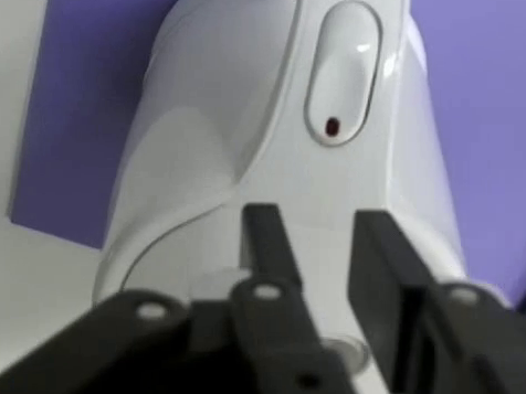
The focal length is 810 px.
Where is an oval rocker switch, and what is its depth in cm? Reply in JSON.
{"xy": [344, 64], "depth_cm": 21.7}
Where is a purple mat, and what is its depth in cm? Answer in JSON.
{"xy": [523, 16], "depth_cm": 37.1}
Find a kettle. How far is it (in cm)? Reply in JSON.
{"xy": [199, 114], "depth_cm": 27.4}
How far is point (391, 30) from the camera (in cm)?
21.9
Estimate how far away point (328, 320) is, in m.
0.252
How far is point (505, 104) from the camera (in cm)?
39.7
